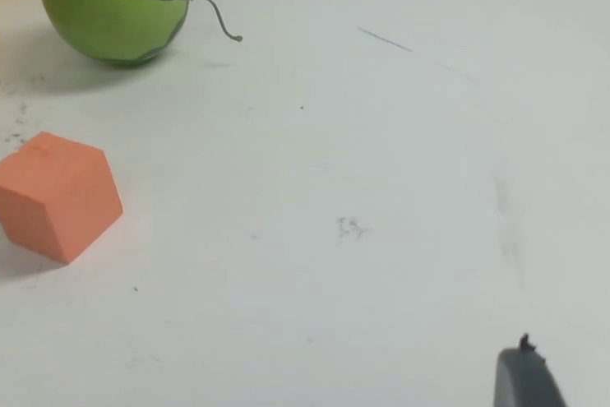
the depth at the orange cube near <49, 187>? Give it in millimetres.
The orange cube near <49, 187> sits about 293 mm away.
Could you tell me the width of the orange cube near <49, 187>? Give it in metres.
I'd say 0.054 m.
